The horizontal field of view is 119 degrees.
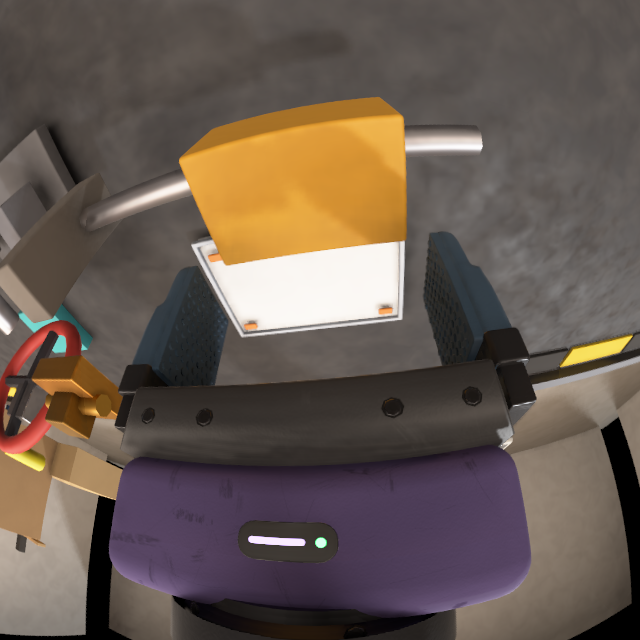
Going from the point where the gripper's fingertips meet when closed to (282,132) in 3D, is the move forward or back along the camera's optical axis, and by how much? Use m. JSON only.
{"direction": "back", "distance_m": 0.032}

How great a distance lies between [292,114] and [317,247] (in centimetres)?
6.4

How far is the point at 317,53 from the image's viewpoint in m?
0.178

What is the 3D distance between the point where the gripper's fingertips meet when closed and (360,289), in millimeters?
242

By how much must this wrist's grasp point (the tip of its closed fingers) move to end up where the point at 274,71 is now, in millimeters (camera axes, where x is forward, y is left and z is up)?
(59, 35, 184)

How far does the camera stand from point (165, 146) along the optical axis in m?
0.232

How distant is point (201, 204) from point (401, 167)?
0.278 feet

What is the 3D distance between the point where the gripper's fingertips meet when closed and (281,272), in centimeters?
22.2

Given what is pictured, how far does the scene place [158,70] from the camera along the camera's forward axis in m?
0.175

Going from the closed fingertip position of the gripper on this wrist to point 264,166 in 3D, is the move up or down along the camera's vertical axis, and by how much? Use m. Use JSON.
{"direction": "up", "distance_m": 0.043}

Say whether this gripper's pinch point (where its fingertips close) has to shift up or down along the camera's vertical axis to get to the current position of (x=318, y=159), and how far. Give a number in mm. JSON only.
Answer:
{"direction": "up", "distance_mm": 45}

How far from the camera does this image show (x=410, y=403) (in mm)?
61

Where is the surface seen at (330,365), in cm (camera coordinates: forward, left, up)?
(51.3, -1.8, -7.7)

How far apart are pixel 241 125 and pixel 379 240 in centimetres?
8.5

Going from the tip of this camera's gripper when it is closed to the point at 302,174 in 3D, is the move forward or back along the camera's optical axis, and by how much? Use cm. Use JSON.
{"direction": "back", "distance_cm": 1.9}

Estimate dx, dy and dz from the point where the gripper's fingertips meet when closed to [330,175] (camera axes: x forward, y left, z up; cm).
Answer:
(-1.8, -0.6, 4.0)

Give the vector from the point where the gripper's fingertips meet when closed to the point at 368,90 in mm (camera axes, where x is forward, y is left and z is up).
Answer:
(72, -42, 173)

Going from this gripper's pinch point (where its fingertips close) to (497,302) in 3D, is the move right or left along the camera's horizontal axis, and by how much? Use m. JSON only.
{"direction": "right", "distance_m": 0.055}

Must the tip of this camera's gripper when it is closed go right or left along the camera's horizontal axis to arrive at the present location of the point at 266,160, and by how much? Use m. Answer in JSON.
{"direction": "left", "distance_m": 0.019}

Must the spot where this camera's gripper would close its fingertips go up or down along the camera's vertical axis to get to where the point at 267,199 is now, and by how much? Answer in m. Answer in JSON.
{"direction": "up", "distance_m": 0.033}
